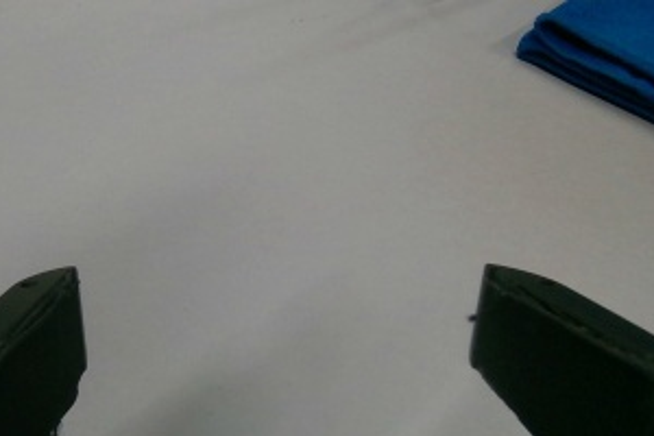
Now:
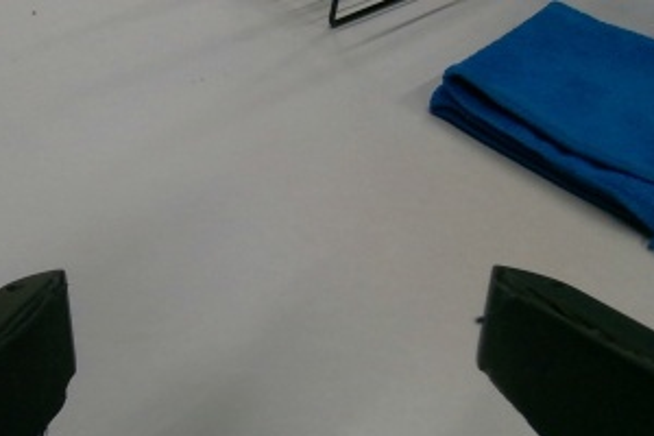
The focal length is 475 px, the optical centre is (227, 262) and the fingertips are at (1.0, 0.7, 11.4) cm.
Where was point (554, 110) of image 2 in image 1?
[647, 53]
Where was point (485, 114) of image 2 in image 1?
[577, 56]
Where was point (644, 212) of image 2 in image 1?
out of view
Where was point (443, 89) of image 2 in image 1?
[533, 34]
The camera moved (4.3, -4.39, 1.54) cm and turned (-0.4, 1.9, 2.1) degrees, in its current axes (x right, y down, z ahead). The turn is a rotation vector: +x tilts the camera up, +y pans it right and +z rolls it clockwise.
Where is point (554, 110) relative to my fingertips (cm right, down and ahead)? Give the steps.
Same point in image 1: (647, 53)
Lens distortion: small
With the camera's turn undone = (647, 53) rotated by (0.4, -1.9, -2.1) degrees = (613, 40)
Disparity in y = 40 − 110 = -70 px
Pixels from centre = 40 − 262 = -222 px
Depth = (focal length × move down − pixels from centre × move ahead) ÷ disparity = (475 × (-4.39) − (-222) × 1.54) ÷ (-70) = (-2085.25 − (-341.88)) ÷ (-70) = -1743.37 ÷ (-70) = 24.9 cm
Right of the camera ≈ 17.3 cm
Down from the camera ≈ -8.1 cm
Offset = (right, down, depth) − fingertips = (17.3, -8.1, 24.9) − (1.0, 0.7, 11.4) = (16.3, -8.8, 13.5) cm
Between the fingers? no
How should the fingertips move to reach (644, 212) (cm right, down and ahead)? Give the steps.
Same point in image 1: out of view, so can't triangulate
Depth by eye ≈ 21.0 cm
Right of the camera ≈ 18.7 cm
Down from the camera ≈ -2.2 cm
Offset = (right, down, depth) − fingertips = (18.7, -2.2, 21.0) − (1.0, 0.7, 11.4) = (17.7, -2.9, 9.6) cm
Between the fingers? no
